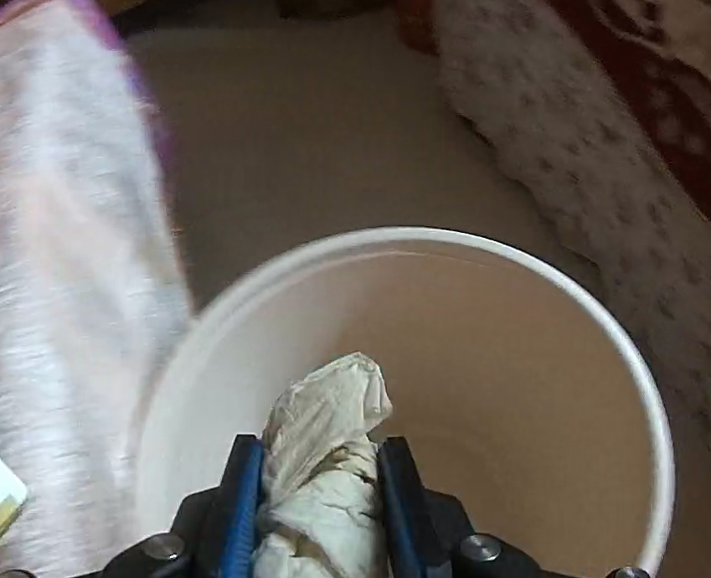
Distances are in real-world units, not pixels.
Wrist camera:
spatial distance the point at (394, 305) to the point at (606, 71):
13.0 inches.
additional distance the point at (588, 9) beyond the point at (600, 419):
6.4 inches.
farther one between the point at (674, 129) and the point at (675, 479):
The point at (675, 479).
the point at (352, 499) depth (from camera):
4.0 inches.
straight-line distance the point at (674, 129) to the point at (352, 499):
16.7 inches.
